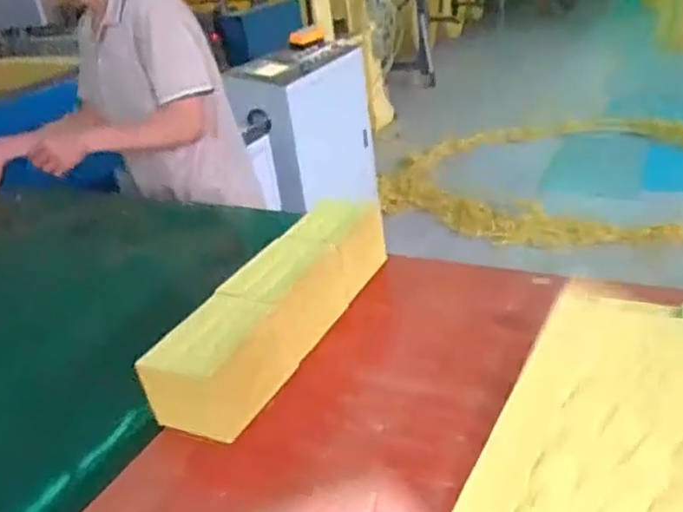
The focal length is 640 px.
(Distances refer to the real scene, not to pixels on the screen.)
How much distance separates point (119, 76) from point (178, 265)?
502mm

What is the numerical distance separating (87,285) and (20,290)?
20.8 cm

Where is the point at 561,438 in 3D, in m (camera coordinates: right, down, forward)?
(0.063, 0.052, 0.179)

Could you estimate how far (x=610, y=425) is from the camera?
0.18 m

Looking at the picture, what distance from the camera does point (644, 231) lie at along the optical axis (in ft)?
8.48

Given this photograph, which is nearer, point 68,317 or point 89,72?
point 89,72

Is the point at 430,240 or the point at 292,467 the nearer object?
the point at 292,467

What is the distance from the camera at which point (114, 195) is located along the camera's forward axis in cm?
165.3

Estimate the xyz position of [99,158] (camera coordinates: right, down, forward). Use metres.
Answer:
(-0.577, -0.233, 1.567)

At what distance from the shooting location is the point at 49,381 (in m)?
2.09

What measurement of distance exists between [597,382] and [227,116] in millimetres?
1514

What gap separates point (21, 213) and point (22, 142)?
7.42 inches

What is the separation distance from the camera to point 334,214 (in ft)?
3.41

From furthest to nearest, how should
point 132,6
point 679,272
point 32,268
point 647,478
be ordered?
point 679,272, point 32,268, point 132,6, point 647,478

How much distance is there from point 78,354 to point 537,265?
155.4 centimetres

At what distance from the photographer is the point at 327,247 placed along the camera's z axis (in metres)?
0.96

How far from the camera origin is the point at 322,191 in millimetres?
2695

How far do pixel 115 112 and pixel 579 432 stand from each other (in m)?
1.58

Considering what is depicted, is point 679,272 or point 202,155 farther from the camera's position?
point 679,272

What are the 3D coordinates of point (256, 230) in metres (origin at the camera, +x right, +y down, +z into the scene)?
(-0.233, -0.070, 1.777)

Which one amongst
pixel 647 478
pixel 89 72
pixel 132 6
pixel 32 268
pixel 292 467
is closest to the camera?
pixel 647 478

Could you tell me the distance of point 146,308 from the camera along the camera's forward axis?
1803 mm

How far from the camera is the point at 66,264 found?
1859 millimetres
